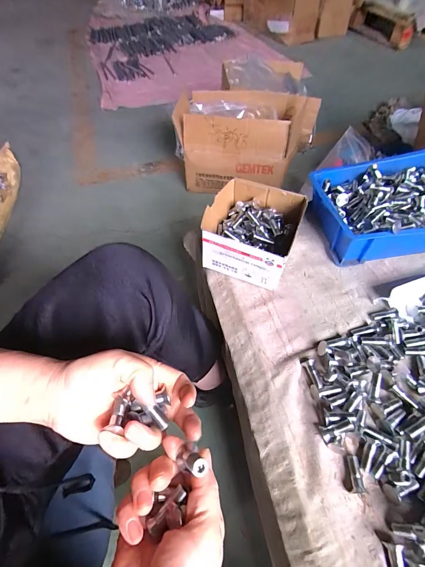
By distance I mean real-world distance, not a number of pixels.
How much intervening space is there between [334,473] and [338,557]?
68 millimetres

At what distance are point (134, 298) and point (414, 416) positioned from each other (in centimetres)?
35.7

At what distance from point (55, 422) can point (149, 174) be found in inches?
44.80

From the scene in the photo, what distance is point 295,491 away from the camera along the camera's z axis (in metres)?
0.308

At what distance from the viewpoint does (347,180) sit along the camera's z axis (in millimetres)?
538

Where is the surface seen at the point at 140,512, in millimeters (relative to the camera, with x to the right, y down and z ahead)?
(-51, 163, 206)

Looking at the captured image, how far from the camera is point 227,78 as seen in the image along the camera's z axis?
1.270 metres

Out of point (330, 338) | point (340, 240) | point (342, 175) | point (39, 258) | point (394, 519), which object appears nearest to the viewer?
point (394, 519)

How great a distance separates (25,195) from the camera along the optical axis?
1.124m

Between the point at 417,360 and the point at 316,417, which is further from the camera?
the point at 417,360

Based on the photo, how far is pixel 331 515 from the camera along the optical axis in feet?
0.951

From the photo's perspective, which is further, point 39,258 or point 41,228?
point 41,228

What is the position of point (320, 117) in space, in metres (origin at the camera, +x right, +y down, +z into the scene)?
(0.682, -1.047, 1.822)

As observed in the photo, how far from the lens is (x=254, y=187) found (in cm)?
49.6

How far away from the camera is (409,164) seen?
20.58 inches

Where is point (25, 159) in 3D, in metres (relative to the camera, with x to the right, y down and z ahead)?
(-0.792, -0.527, 1.226)

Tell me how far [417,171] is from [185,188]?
0.805 metres

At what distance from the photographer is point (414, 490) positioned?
30.6 centimetres

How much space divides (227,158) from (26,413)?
0.946 meters

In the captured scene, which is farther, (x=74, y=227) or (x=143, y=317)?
(x=74, y=227)

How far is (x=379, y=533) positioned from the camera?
0.939ft

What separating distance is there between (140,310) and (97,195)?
0.994 meters

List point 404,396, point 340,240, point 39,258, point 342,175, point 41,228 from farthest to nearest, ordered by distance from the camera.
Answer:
point 41,228 > point 39,258 > point 342,175 > point 340,240 > point 404,396
